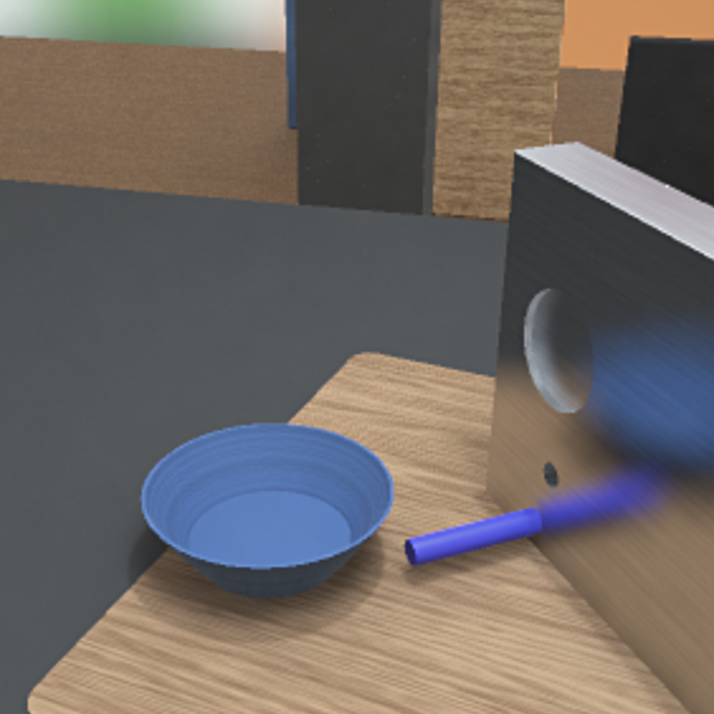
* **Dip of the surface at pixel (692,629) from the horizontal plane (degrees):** 90°
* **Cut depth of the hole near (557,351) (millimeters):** 3 mm
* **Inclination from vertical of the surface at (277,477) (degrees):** 36°
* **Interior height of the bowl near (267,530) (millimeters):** 23 mm
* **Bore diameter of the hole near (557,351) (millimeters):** 46 mm
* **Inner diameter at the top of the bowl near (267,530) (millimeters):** 94 mm
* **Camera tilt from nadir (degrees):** 62°
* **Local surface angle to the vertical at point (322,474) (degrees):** 34°
